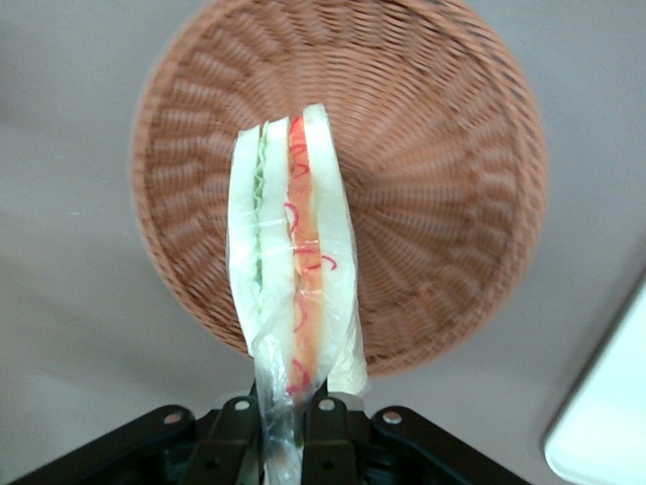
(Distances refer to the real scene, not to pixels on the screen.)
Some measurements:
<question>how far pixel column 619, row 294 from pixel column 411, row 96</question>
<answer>9.3 inches.</answer>
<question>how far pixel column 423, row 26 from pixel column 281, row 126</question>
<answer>4.7 inches.</answer>
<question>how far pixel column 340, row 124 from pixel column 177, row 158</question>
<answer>5.1 inches.</answer>
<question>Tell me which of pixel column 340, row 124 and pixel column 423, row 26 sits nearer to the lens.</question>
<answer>Pixel column 423, row 26.</answer>
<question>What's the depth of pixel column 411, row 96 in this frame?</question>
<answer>11.2 inches.</answer>
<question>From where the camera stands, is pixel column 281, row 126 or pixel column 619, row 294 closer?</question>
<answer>Pixel column 281, row 126.</answer>
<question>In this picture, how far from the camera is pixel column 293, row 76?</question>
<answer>11.5 inches.</answer>
